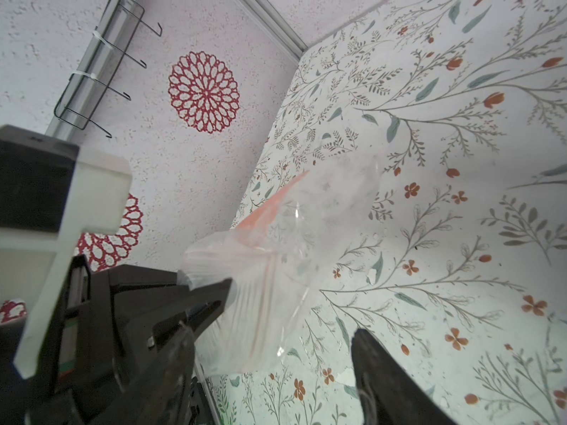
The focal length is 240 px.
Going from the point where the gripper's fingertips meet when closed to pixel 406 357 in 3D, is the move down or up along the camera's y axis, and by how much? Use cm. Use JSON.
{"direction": "down", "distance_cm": 7.1}

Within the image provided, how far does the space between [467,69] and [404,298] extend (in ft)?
0.79

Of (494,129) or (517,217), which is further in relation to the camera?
(494,129)

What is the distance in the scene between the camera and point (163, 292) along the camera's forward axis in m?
0.13

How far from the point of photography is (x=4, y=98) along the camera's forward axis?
0.37m

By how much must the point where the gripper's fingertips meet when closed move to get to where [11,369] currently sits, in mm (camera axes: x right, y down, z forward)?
(-112, 13, 1)

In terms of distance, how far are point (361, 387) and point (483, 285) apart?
0.557 feet

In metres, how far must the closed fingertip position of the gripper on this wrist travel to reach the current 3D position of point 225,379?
0.38

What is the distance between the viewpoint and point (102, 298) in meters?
0.12

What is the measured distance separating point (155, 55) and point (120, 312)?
0.56m

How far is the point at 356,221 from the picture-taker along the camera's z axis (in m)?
0.30

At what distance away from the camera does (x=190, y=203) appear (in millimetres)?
591

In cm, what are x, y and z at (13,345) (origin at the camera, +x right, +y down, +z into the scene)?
(-12.1, 5.5, 10.1)

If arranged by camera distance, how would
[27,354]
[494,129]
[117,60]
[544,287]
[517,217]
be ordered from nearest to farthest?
[27,354]
[544,287]
[517,217]
[494,129]
[117,60]

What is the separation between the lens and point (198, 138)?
57.3cm

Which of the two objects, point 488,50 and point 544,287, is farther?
point 488,50

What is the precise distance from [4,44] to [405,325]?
26.87 inches

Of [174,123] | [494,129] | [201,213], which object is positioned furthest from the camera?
[201,213]

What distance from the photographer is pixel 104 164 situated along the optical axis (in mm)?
90

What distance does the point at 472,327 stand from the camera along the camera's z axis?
0.19m

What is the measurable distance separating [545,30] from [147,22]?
2.018 feet

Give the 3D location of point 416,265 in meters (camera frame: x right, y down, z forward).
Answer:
(0.129, 0.047, 0.238)

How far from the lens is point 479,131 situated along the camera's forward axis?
0.776 feet

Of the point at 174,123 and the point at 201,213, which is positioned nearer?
the point at 174,123

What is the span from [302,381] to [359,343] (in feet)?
0.80

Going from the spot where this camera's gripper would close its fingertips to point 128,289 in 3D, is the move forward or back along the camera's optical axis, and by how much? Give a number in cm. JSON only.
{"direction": "forward", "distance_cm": 3.9}

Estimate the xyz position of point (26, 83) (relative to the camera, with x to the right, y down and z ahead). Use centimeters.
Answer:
(-44.3, -20.6, 38.3)
